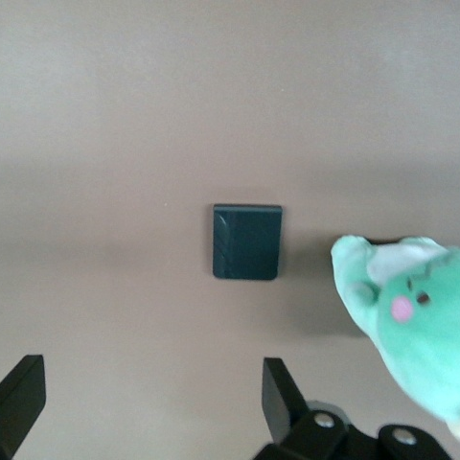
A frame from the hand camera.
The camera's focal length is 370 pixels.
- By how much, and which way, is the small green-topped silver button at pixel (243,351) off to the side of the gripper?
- Not in frame.
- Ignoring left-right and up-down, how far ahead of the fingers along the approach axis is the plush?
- 7.7 cm.
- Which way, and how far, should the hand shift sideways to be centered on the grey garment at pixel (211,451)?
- Grey garment not visible.
